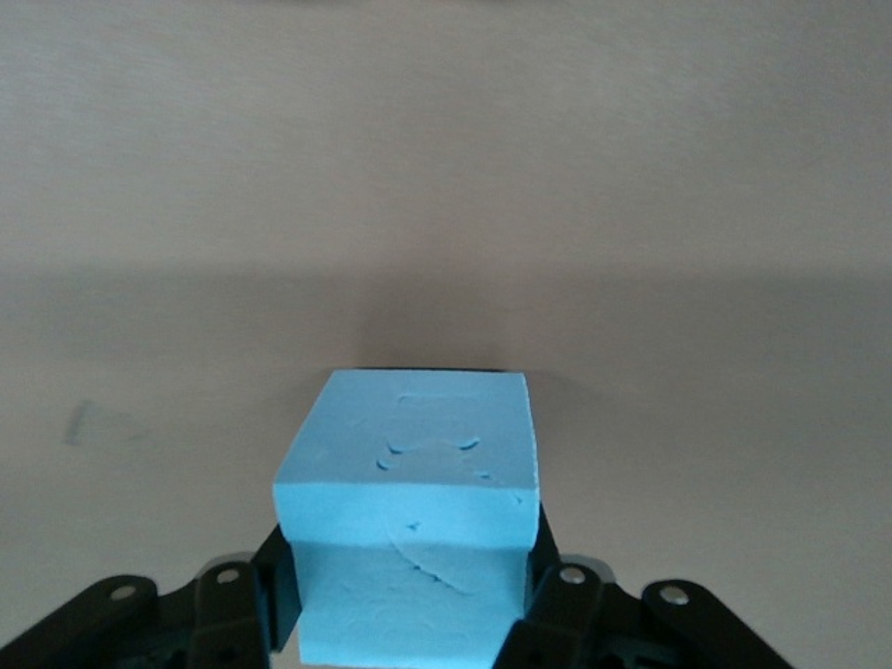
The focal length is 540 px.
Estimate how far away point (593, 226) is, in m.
0.168
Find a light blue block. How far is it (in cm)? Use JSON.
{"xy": [407, 487], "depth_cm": 11.9}
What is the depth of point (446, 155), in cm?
16.3
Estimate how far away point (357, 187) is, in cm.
16.6
